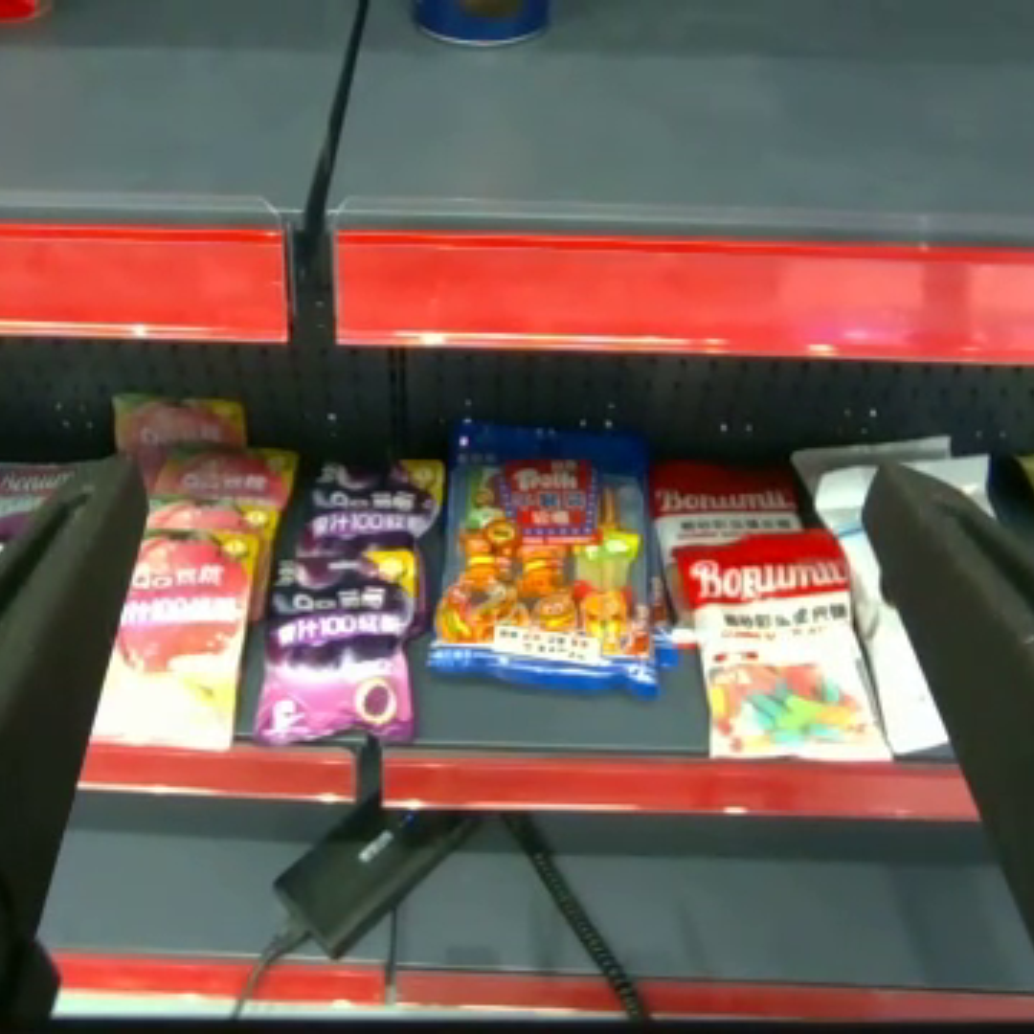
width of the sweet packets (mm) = 156
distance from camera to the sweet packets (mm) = 708
